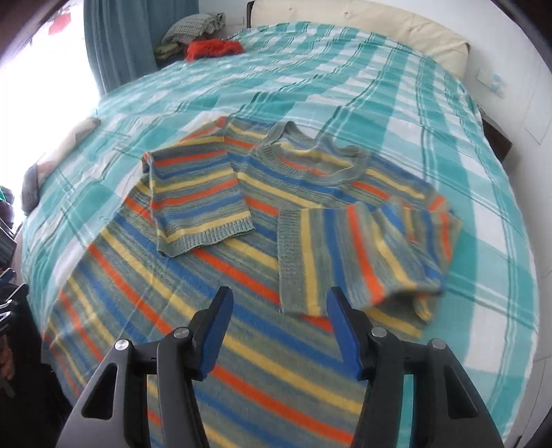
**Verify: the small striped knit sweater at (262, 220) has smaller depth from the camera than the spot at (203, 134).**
Yes

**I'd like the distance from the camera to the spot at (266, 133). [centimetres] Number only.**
29.3

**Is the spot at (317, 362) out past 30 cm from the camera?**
No

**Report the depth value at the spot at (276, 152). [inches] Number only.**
10.3

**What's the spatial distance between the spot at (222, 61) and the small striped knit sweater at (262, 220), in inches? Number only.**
39.3

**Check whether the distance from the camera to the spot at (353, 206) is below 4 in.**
No

